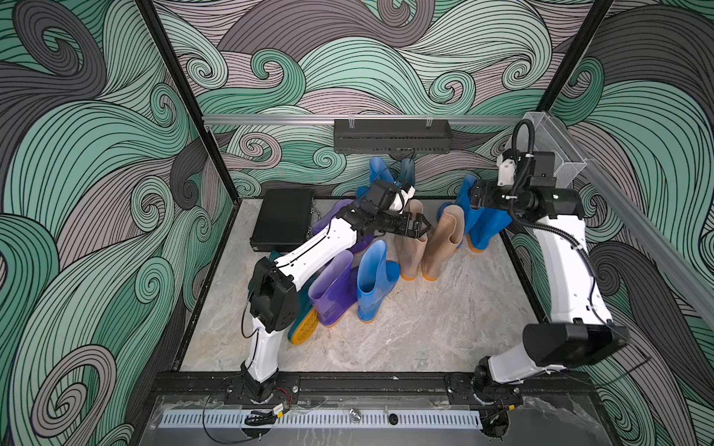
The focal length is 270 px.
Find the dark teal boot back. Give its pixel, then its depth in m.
(407, 175), 1.036 m
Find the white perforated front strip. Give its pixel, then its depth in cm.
(403, 419), 71.0 cm
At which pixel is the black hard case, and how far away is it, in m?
(285, 216), 1.098 m
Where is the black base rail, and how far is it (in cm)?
(169, 388), 75.9 cm
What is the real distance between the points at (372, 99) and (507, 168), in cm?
50.1
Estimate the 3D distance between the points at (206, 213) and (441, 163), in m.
0.972
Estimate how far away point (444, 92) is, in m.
0.916
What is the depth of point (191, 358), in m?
0.808
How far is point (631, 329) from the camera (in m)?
0.661
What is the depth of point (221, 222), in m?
1.161
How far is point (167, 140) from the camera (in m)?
0.833
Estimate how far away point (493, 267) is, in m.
1.006
